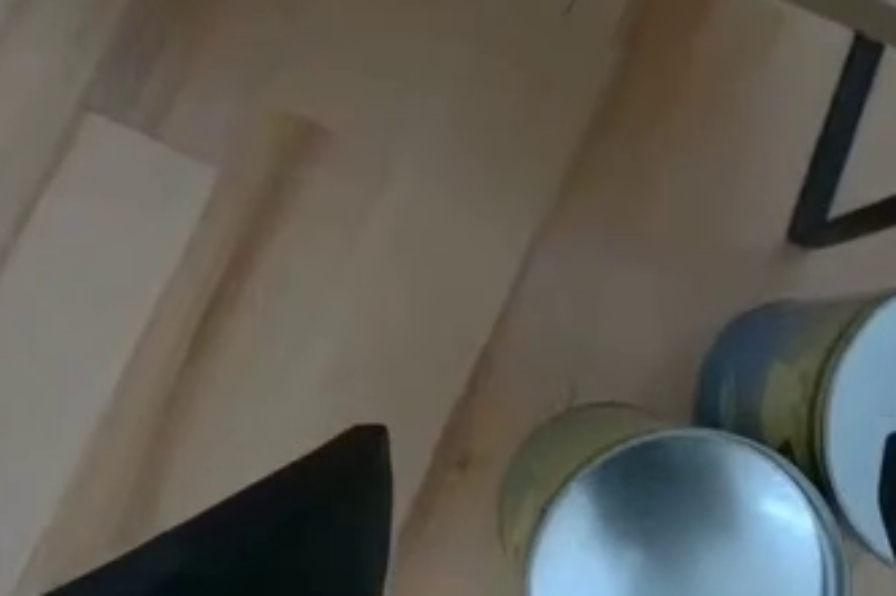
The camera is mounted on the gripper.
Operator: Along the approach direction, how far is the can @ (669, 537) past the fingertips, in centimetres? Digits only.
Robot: 5.9
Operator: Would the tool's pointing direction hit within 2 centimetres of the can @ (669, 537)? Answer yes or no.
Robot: no
